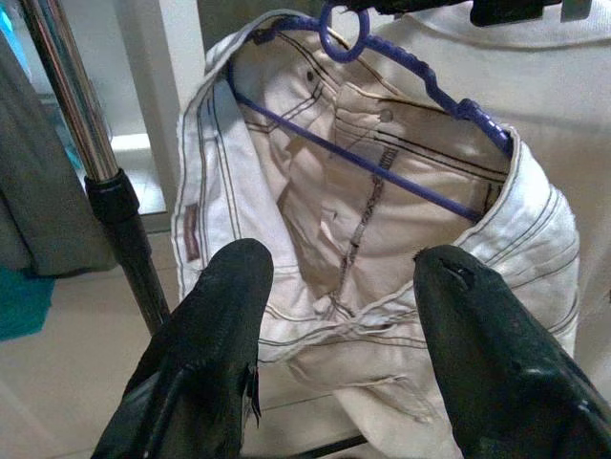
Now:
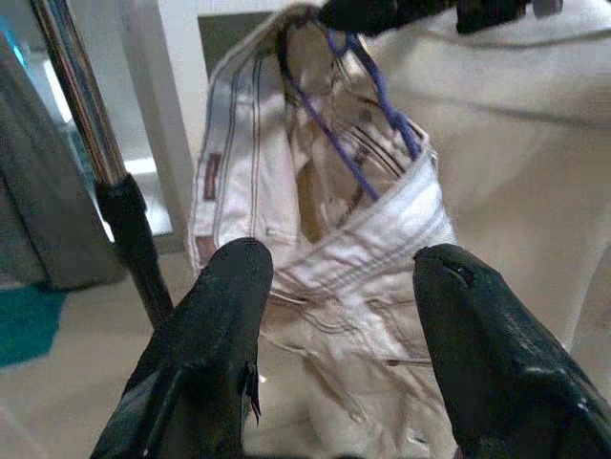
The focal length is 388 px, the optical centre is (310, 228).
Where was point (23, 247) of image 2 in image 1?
[8, 232]
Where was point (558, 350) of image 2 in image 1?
on the gripper
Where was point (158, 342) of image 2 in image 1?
on the gripper
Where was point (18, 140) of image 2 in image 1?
[1, 121]
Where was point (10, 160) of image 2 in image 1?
out of view
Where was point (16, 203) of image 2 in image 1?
[1, 187]
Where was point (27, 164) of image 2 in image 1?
[11, 147]
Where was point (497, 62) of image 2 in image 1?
[504, 64]
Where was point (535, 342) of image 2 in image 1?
on the gripper
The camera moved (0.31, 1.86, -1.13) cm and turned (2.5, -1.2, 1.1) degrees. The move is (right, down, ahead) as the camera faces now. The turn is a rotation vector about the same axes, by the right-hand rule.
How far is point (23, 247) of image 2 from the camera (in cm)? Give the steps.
Match in image 1: (8, 232)
Lens distortion: small
Without the rotation = (8, 232) rotated by (-2.5, 1.2, -1.1) degrees = (21, 254)
Parallax in y = 254 − 247 = 7 px, too small to triangulate
Depth ≈ 101.1 cm
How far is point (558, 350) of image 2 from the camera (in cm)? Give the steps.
Match in image 1: it moves with the camera, so can't triangulate
Depth ≈ 6.2 cm
